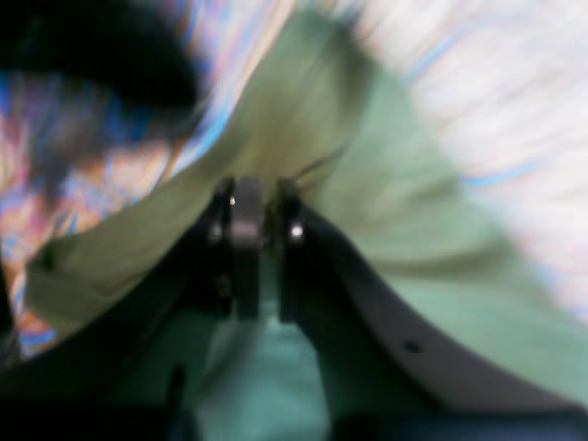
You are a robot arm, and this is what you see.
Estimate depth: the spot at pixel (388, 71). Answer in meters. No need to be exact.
0.17 m
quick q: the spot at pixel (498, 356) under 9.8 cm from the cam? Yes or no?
no
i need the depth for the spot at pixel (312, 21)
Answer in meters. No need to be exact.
0.18 m
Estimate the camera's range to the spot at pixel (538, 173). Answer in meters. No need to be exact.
0.18 m
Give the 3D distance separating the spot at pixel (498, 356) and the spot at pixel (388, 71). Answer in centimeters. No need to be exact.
14 cm
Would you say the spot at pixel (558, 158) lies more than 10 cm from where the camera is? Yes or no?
yes
